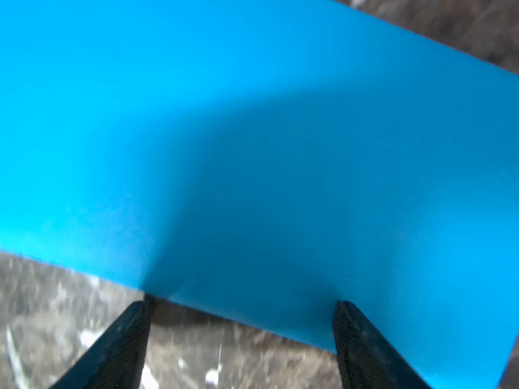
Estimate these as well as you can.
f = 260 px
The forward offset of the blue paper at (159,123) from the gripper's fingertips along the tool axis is 1.8 centimeters.
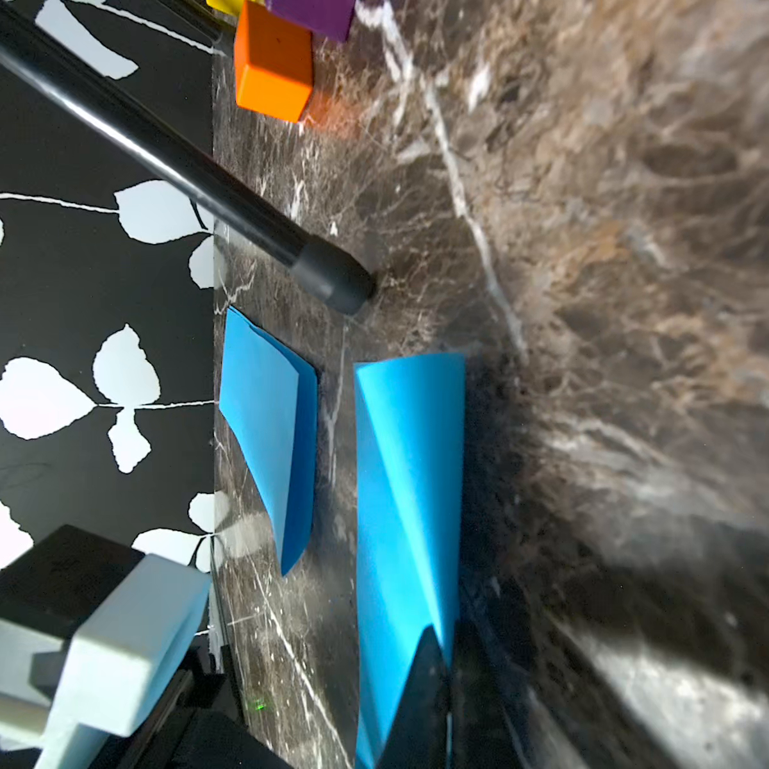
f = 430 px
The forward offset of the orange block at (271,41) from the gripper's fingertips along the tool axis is 17.1 centimeters.
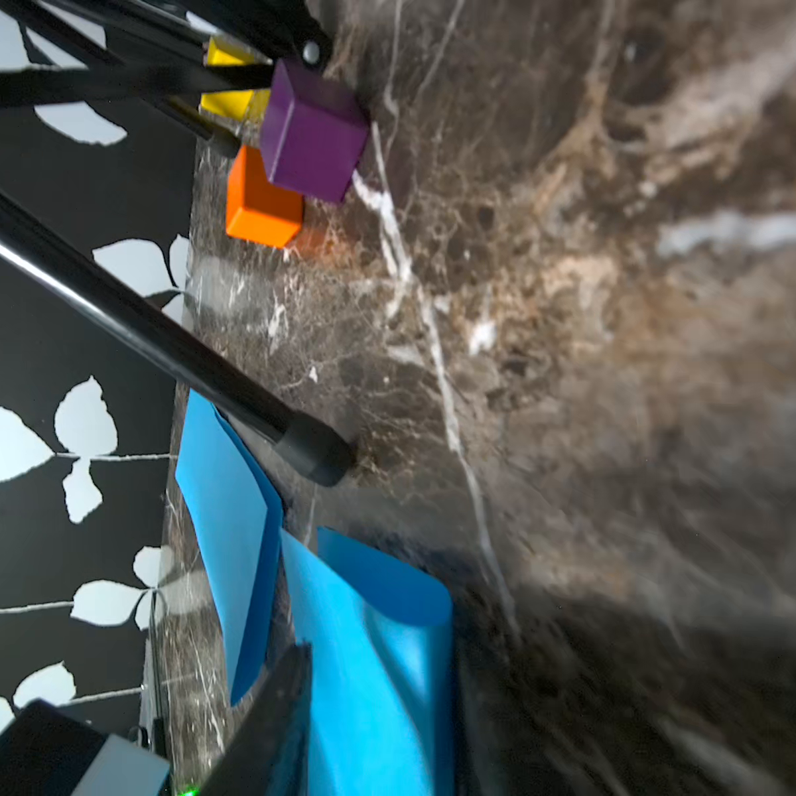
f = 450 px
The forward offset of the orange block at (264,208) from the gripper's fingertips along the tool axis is 15.4 centimeters.
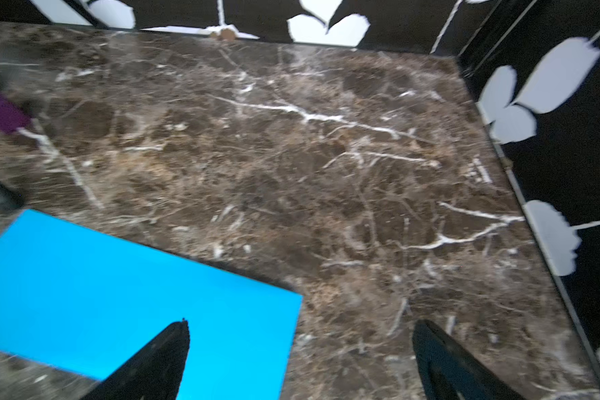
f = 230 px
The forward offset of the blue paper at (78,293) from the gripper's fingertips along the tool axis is 8.8 centimeters.
